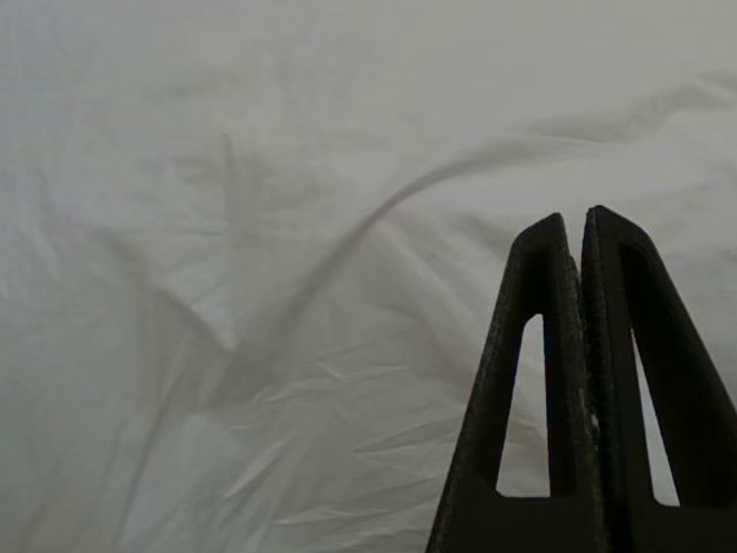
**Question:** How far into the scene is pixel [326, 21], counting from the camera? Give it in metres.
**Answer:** The camera is 0.477 metres from pixel [326, 21].

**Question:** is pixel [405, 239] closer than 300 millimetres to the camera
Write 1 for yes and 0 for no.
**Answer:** 0

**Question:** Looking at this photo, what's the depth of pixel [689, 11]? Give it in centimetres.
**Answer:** Around 45.1 centimetres.

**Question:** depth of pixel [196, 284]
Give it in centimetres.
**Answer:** Looks like 45.4 centimetres.

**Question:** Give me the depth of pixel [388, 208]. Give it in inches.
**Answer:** 16.7 inches, roughly.

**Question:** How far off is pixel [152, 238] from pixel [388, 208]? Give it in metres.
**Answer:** Roughly 0.124 metres.

